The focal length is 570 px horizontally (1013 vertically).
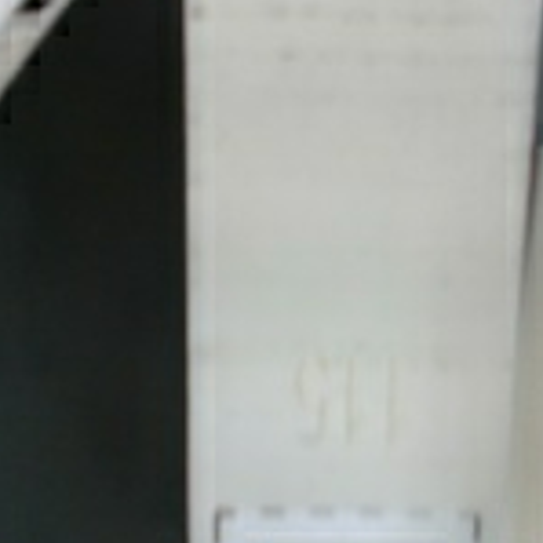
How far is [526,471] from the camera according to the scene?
13.6 centimetres

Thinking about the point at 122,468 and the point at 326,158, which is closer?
the point at 326,158

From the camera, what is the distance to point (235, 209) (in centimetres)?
6.1

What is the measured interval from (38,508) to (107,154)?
5.2 cm

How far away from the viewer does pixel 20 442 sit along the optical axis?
0.448 feet

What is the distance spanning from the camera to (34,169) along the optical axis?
0.418 feet

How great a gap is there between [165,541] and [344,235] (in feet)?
0.319

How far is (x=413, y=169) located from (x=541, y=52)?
8.8 centimetres

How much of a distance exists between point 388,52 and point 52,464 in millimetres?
108

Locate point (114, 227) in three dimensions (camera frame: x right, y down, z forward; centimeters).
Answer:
(-3.5, -0.6, 13.1)

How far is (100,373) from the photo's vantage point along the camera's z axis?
0.135 meters

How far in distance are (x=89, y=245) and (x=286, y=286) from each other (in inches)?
3.19

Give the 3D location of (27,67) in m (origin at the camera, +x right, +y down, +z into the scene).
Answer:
(-0.052, -0.024, 0.124)

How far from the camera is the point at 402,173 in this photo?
61 mm

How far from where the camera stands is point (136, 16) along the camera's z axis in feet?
0.408

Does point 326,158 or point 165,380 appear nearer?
point 326,158

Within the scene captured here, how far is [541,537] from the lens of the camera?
5.07 inches

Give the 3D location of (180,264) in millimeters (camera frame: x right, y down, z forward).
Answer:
(-21, -1, 133)

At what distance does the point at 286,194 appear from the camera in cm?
6.1

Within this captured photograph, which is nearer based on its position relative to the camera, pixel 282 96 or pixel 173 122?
pixel 282 96
